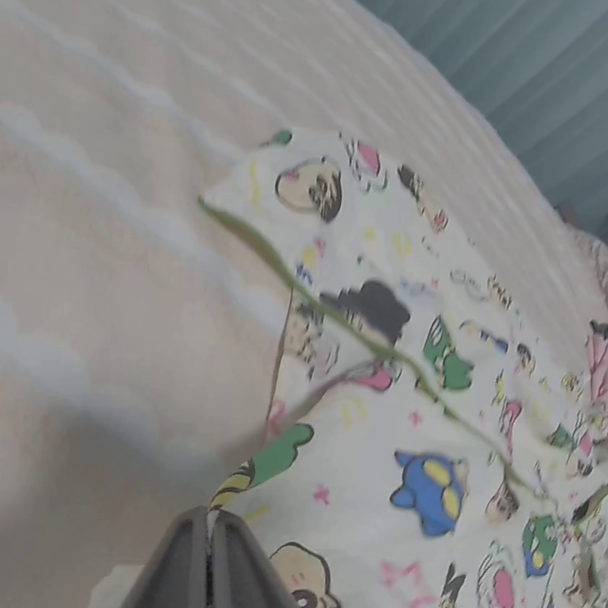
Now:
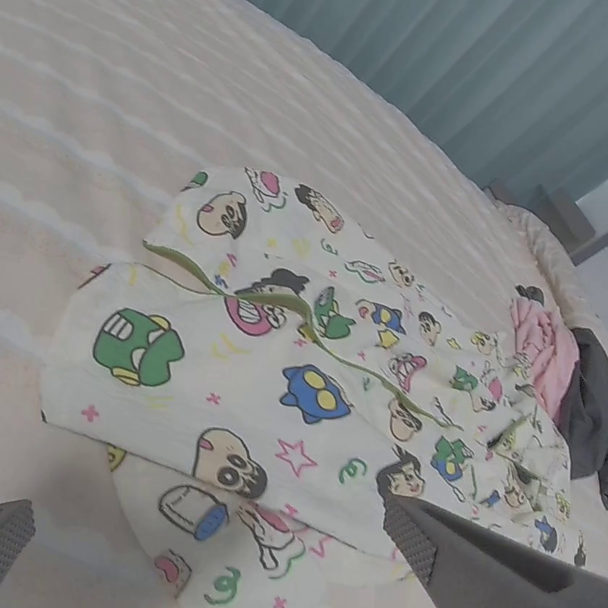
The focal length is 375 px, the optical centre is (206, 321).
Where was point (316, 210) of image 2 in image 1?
[420, 200]
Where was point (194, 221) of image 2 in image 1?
[271, 188]
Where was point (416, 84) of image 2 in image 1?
[496, 88]
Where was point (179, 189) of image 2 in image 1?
[255, 144]
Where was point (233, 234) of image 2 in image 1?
[323, 214]
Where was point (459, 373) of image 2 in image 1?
[559, 427]
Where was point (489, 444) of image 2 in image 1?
[576, 514]
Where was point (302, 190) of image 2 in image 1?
[405, 173]
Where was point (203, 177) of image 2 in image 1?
[286, 136]
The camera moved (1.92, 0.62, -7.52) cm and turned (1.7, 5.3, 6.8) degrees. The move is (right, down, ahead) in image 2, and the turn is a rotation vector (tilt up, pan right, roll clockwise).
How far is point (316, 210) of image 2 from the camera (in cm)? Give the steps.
In image 1: (420, 200)
Lens distortion: too large to triangulate
Depth by eye ~ 33.9 cm
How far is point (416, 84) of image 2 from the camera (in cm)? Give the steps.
In image 1: (496, 88)
Lens distortion: too large to triangulate
Depth by eye ~ 112.1 cm
